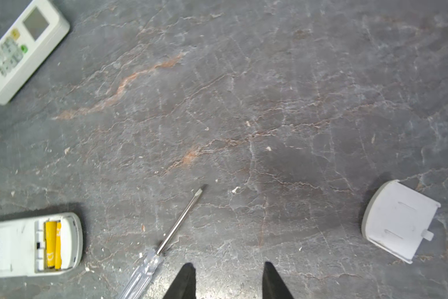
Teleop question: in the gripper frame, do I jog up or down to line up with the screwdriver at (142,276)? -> It's down in the gripper's frame.
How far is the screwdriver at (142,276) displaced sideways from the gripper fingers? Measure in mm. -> Roughly 84 millimeters to the left for the screwdriver.
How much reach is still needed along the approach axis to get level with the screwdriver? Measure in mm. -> About 64 millimeters, forward only.
